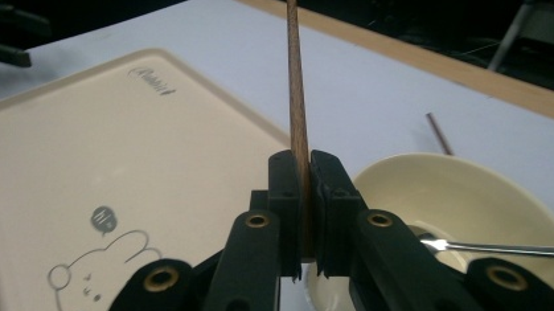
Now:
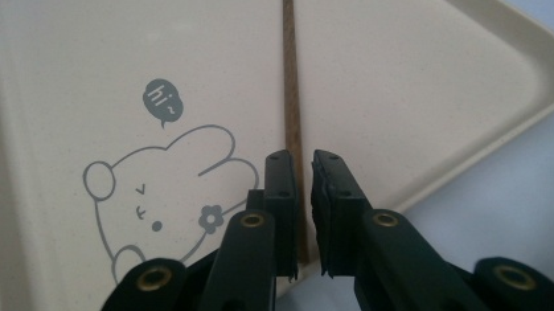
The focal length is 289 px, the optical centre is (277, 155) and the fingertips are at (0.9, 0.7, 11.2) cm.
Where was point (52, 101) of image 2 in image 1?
[26, 231]
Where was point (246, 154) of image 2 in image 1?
[155, 244]
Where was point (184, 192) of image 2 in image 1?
[115, 274]
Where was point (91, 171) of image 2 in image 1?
[54, 272]
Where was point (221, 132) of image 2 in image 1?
[141, 234]
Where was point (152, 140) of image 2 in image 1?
[96, 246]
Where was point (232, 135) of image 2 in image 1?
[147, 235]
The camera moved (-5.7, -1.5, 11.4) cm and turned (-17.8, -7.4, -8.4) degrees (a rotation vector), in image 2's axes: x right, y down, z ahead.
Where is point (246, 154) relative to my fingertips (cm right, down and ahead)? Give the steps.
Same point in image 1: (155, 244)
Lens distortion: small
Corrected for the turn = (155, 244) rotated by (17.8, 7.4, 8.4) degrees = (196, 135)
Disparity in x = 196 − 246 = -50 px
Pixels from centre = 196 − 277 = -81 px
Depth = (focal length × move right − pixels from centre × move ahead) ÷ disparity = (289 × (-5.7) − (-81) × 11.4) ÷ (-50) = (-1647.3 − (-923.4)) ÷ (-50) = -723.9 ÷ (-50) = 14.5 cm
Right of the camera = (x − centre x) × depth ÷ focal length = (246 − 277) × 14.5 ÷ 289 = -1.6 cm
Down from the camera = (y − centre y) × depth ÷ focal length = (154 − 155) × 14.5 ÷ 289 = -0.1 cm
From the fingertips = (right, down, depth) − fingertips = (-1.6, -0.1, 14.5) − (0.9, 0.7, 11.2) = (-2.5, -0.8, 3.3) cm
Between the fingers? no
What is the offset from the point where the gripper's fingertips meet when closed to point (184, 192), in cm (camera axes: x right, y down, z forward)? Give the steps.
Same point in image 1: (115, 274)
Lens distortion: small, but the point shifts too little to triangulate reliably
Estimated depth ≈ 13.0 cm
Right of the camera = (x − centre x) × depth ÷ focal length = (184 − 277) × 13.0 ÷ 289 = -4.2 cm
Down from the camera = (y − centre y) × depth ÷ focal length = (192 − 155) × 13.0 ÷ 289 = 1.7 cm
From the fingertips = (right, down, depth) − fingertips = (-4.2, 1.7, 13.0) − (0.9, 0.7, 11.2) = (-5.1, 1.0, 1.8) cm
Between the fingers? no
